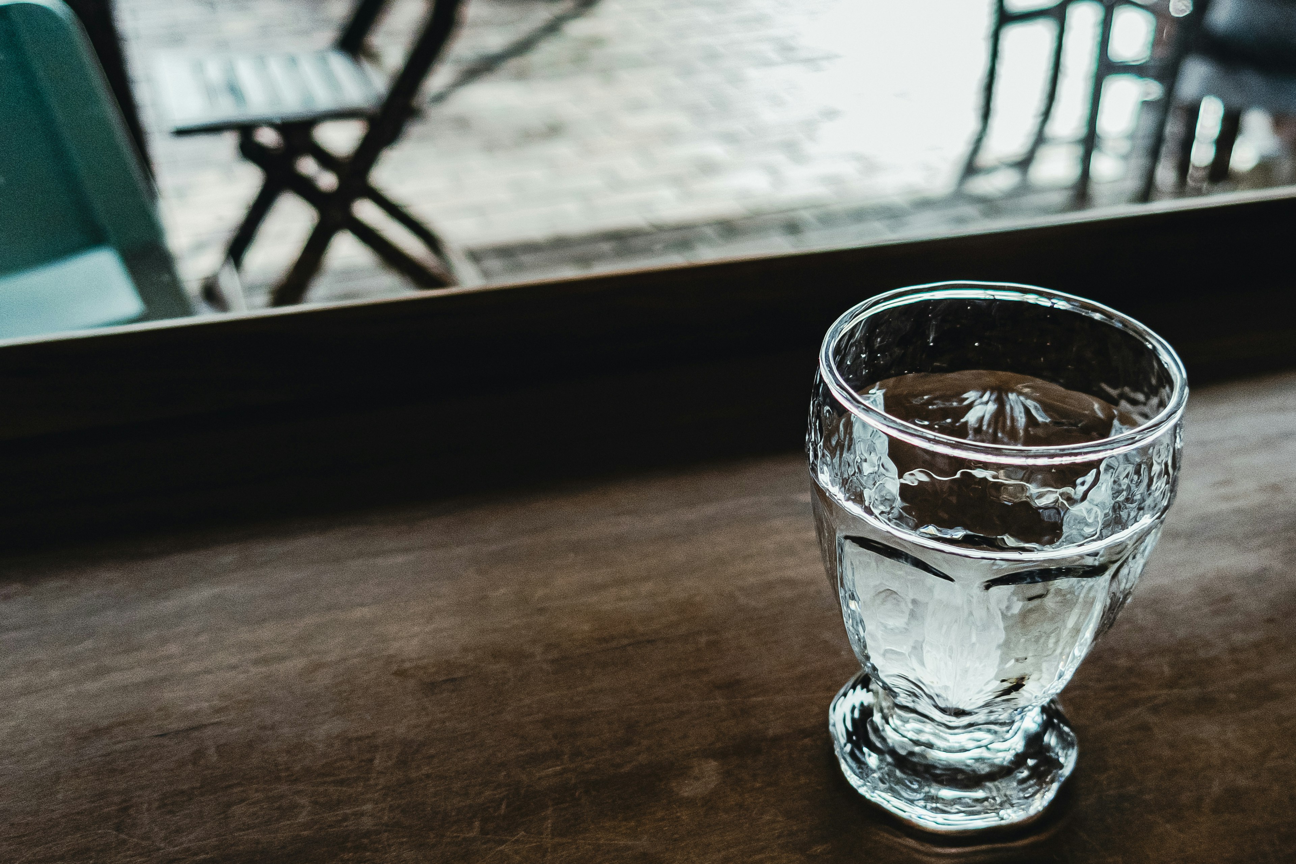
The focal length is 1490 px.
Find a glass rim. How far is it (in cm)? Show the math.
Pixel: (985, 448)
Edges: (819, 352), (1187, 397)
Apparent size = √((1187 − 819)² + (397 − 352)²) = 371 px
Physical size ≈ 8.0 cm
Distance = focal length × physical size / apparent size = 1490 × 8.0 / 371 = 32.1 cm
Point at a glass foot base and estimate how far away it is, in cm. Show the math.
Pixel: (942, 781)
Edges: (839, 753), (1059, 784)
Apparent size = √((1059 − 839)² + (784 − 753)²) = 222 px
Physical size ≈ 5.0 cm
Distance = focal length × physical size / apparent size = 1490 × 5.0 / 222 = 33.6 cm
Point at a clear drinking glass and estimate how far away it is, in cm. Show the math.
Pixel: (981, 531)
Edges: (939, 831), (1016, 287)
Apparent size = √((1016 − 939)² + (831 − 287)²) = 549 px
Physical size ≈ 12.3 cm
Distance = focal length × physical size / apparent size = 1490 × 12.3 / 549 = 33.4 cm
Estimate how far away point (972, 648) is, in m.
0.326
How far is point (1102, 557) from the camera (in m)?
0.321
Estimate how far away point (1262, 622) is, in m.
0.361
